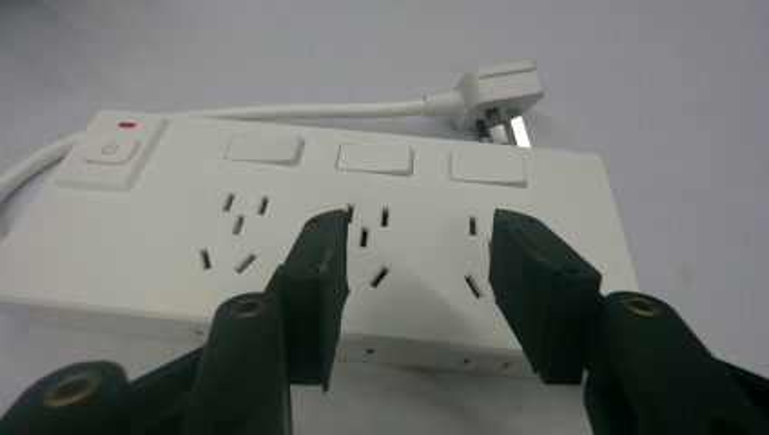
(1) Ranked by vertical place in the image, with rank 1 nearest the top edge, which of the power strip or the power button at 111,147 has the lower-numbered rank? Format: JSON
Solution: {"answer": "the power button"}
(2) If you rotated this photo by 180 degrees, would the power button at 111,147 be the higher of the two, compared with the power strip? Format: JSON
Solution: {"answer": "no"}
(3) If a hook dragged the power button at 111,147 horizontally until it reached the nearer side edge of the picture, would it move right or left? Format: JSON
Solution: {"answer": "left"}
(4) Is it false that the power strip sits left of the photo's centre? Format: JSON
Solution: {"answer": "no"}
